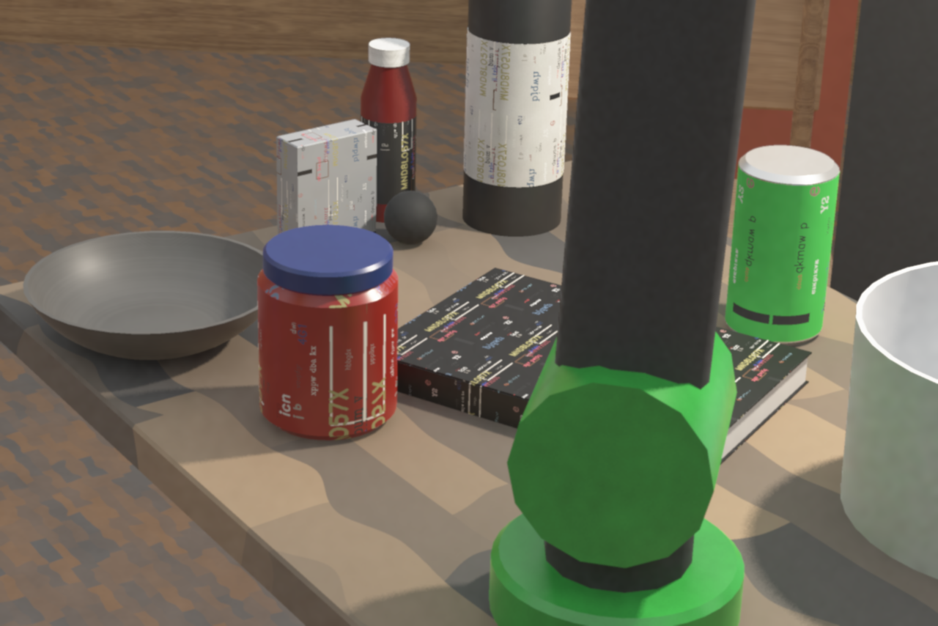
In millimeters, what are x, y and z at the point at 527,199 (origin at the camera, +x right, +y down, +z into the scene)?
(44, -85, 1520)

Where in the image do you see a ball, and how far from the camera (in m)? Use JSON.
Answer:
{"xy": [410, 218], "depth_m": 1.487}

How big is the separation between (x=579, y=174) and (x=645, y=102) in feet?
0.185

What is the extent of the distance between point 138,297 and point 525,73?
0.324 meters

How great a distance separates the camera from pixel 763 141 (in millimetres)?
3773

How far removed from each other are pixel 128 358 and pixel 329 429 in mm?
164

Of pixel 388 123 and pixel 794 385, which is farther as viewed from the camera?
pixel 388 123

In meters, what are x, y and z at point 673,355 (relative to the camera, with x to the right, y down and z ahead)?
(0.097, 0.020, 0.967)

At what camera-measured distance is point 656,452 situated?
3.162 feet

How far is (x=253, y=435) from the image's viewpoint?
123.3cm

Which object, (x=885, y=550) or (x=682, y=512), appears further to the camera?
(x=885, y=550)

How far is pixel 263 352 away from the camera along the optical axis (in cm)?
122.4

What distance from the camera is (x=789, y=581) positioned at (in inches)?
43.24

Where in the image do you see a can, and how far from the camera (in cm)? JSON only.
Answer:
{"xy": [781, 243], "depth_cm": 133.4}

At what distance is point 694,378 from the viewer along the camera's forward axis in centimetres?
98.2

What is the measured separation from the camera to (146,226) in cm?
381.7

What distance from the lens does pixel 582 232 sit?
37.67 inches

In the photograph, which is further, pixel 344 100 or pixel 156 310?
pixel 344 100

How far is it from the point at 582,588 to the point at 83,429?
2.154 meters
